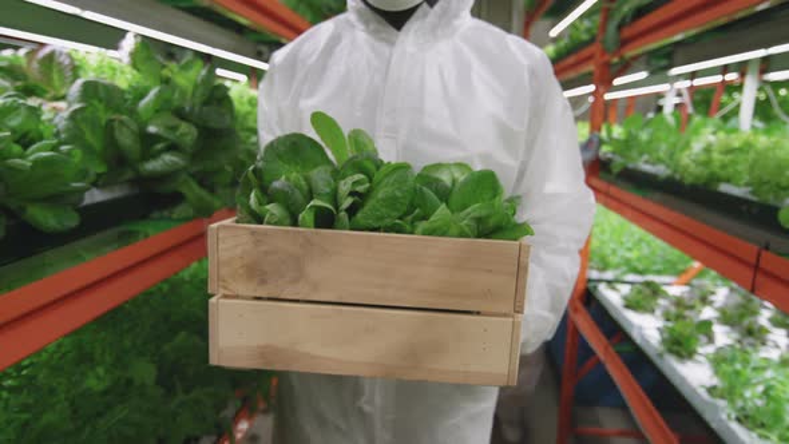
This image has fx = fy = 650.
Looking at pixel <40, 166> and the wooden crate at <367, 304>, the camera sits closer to the wooden crate at <367, 304>.
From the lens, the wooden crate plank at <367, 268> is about 32in away.
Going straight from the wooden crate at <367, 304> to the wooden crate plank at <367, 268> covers 2in.
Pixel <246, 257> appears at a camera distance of 32in.
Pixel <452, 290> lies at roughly 32in from the camera.
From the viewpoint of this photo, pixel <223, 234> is 32in away.
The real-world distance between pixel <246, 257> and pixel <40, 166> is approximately 16in.
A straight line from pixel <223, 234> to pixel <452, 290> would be 12in long.
